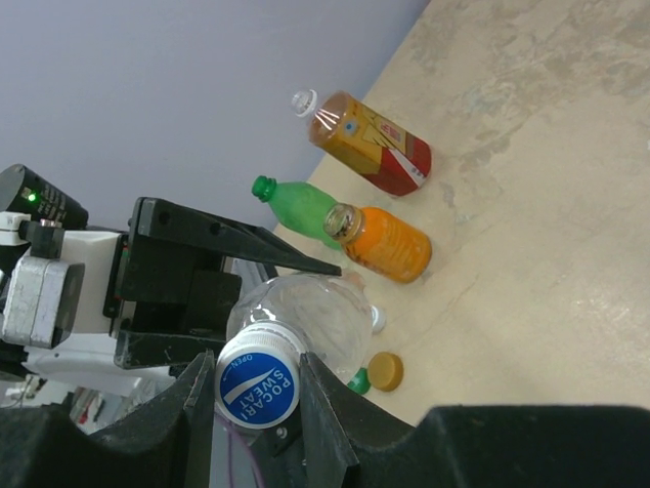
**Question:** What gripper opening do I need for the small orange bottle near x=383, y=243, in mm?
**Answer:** roughly 58 millimeters

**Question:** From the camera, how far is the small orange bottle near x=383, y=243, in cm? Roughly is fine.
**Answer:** Looks like 45 centimeters.

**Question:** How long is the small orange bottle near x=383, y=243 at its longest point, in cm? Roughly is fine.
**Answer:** I make the small orange bottle near x=383, y=243 about 12 centimeters.

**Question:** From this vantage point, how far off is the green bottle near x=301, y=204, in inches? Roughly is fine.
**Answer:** 21 inches.

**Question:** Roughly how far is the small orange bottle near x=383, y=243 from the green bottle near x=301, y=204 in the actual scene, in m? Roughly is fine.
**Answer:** It's about 0.13 meters.

